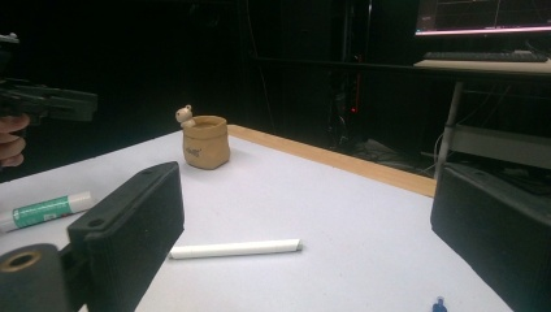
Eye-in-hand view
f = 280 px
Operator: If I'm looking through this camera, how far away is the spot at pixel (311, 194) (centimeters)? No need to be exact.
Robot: 42
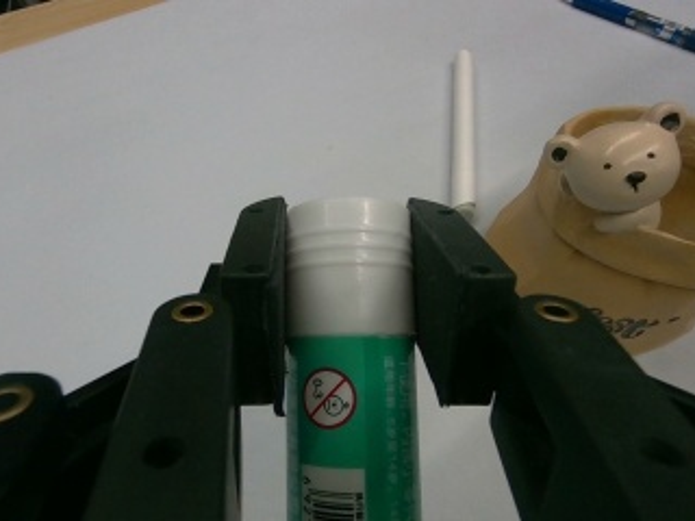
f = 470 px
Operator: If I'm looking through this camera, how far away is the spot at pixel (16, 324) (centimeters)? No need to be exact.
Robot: 20
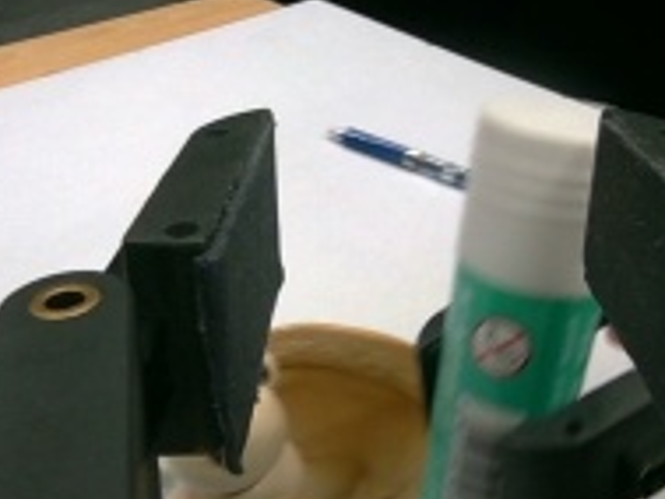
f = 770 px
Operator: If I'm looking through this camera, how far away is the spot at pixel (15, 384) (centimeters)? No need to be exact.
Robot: 7
